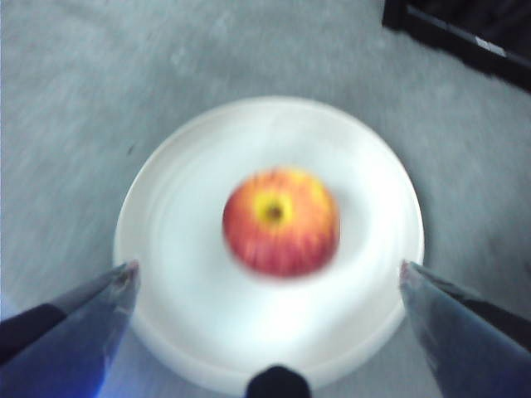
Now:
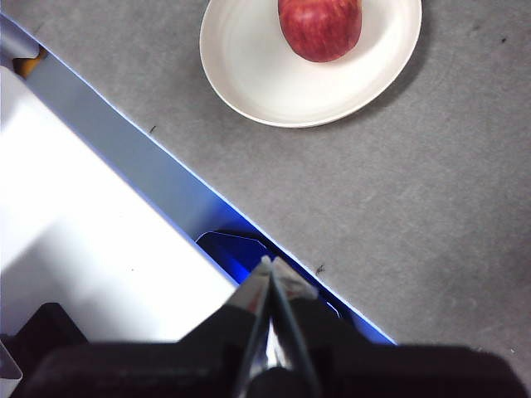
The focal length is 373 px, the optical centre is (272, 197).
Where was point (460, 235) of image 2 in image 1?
out of view
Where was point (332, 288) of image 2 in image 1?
out of view
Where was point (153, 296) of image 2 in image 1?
out of view
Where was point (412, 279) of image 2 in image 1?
out of view
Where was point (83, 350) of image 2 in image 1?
on the gripper
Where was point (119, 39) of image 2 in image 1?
[13, 202]
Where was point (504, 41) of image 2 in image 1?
[527, 270]
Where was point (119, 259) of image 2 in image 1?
out of view
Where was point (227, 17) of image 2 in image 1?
[161, 192]
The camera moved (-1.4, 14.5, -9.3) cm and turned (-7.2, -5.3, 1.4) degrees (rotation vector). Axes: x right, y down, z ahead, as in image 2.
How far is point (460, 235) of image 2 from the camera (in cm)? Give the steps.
Match in image 1: out of view, so can't triangulate
Depth by eye ≈ 29.1 cm
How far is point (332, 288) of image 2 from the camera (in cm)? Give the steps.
Match in image 1: out of view, so can't triangulate
Depth by eye ≈ 30.5 cm
